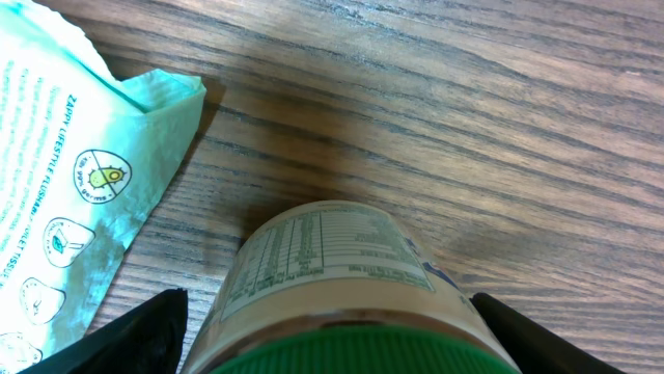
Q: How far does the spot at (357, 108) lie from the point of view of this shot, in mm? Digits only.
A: 99
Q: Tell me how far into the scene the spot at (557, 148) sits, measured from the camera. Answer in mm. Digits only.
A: 104
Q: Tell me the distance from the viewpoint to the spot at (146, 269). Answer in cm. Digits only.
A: 10.8
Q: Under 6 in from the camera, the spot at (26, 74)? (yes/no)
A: yes
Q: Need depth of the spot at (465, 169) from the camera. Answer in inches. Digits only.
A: 4.1
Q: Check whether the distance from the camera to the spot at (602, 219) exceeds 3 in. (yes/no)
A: yes
